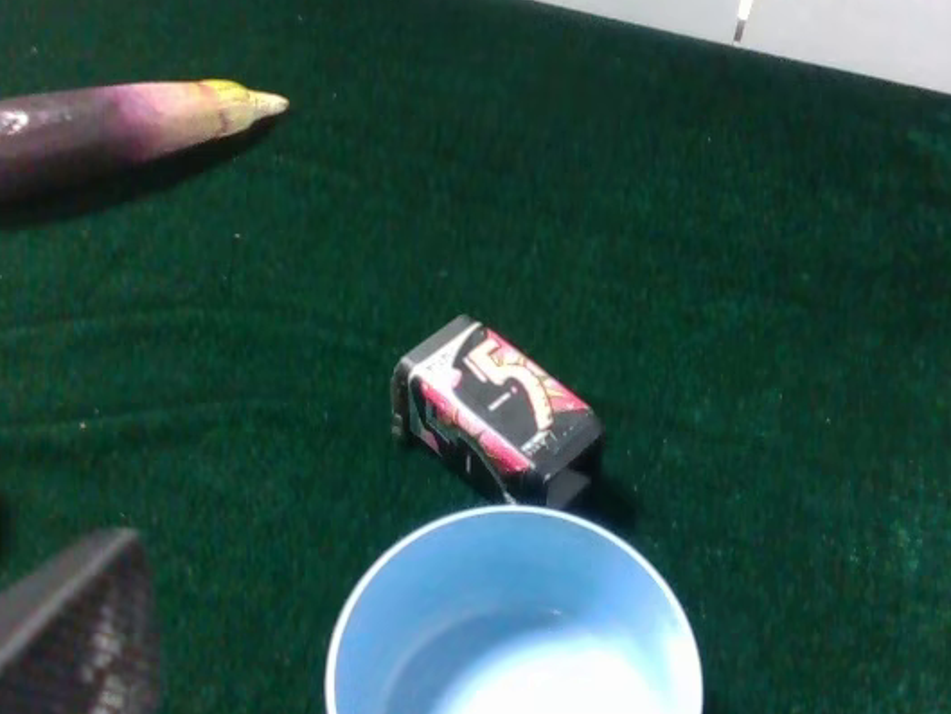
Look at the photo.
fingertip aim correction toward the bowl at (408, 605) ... left: 44 mm and down: 148 mm
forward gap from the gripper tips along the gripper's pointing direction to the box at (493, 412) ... 271 mm
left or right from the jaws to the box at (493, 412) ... left
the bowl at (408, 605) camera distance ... 358 mm
